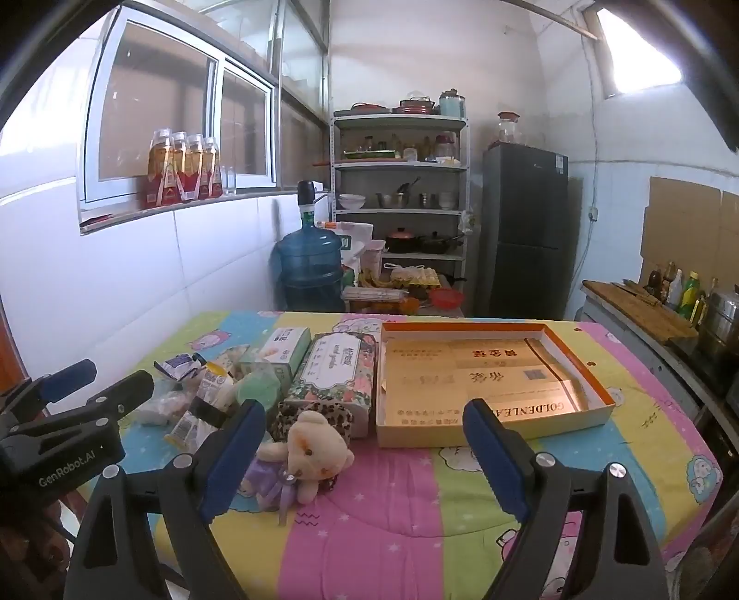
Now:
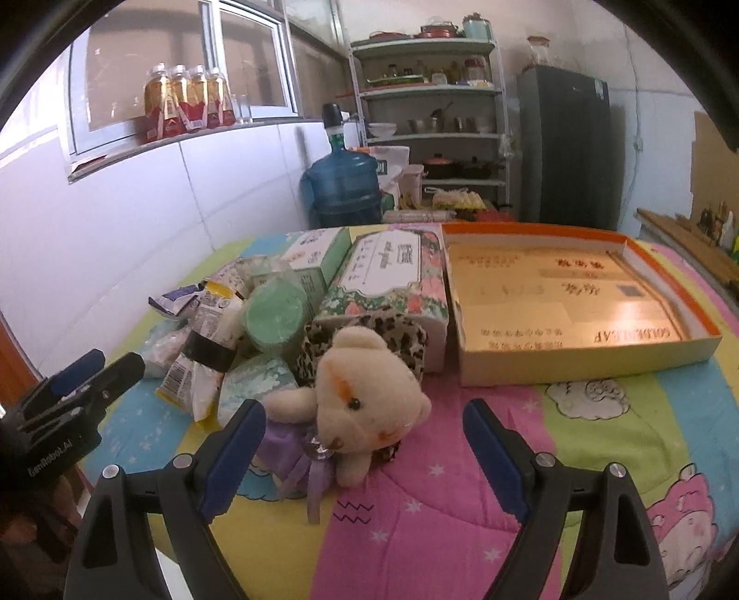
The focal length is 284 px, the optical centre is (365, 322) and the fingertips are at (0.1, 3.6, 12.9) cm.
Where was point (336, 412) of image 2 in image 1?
[298, 456]
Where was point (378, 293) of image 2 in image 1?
[326, 387]
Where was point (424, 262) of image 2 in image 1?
[359, 364]
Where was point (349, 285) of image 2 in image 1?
[308, 379]
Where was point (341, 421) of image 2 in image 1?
[301, 461]
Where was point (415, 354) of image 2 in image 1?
[345, 427]
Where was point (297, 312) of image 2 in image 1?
[273, 395]
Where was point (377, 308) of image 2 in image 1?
[324, 397]
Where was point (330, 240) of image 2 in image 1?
[296, 340]
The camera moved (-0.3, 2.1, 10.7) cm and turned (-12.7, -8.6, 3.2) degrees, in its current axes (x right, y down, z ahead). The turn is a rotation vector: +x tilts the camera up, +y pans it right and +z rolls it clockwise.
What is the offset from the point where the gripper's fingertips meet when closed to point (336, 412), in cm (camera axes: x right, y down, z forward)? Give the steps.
Match in image 1: (298, 456)
Lens distortion: too large to triangulate
Estimated depth ≈ 11.6 cm
Right of the camera ≈ -1.3 cm
Down from the camera ≈ 3.9 cm
Offset = (right, down, depth) - fingertips = (-1.3, 3.9, 11.6) - (0.1, 3.6, 12.9) = (-1.4, 0.3, -1.3) cm
Would the fingertips close on that exact spot? yes
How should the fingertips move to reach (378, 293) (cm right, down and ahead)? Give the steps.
Match in image 1: (326, 387)
Lens distortion: too large to triangulate
Estimated depth ≈ 18.0 cm
Right of the camera = (x - centre x) * depth / focal length = (378 - 365) * 18.0 / 284 = 0.8 cm
Down from the camera = (y - centre y) * depth / focal length = (293 - 322) * 18.0 / 284 = -1.8 cm
Offset = (right, down, depth) - fingertips = (0.8, -1.8, 18.0) - (0.1, 3.6, 12.9) = (0.7, -5.4, 5.1) cm
Would the fingertips close on that exact spot? no
